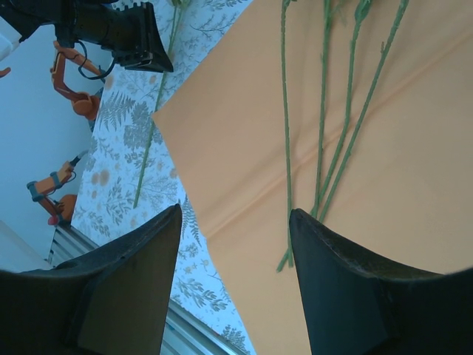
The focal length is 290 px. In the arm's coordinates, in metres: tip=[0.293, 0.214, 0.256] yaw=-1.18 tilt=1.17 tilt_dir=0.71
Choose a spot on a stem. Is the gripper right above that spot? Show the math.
Stem: at (395, 25)
Going straight down, the gripper lands at: (357, 225)
Error right in the picture: about 0.063 m
Error up in the picture: about 0.225 m
Picture right, in the arm's axes = (cos(yaw), sin(yaw)) = (cos(-1.18), sin(-1.18)) = (0.381, -0.925)
Picture up, in the arm's axes = (-sin(yaw), cos(yaw)) = (0.925, 0.381)
Move = error right * picture right + error up * picture up = 0.063 * (0.381, -0.925) + 0.225 * (0.925, 0.381) = (0.232, 0.027) m
Target = tip + move = (0.293, 0.214) + (0.232, 0.027) = (0.525, 0.241) m
Distance to move = sqrt(0.232^2 + 0.027^2) = 0.234 m
Lined up (within 0.02 m)? 0.234 >= 0.02, so no
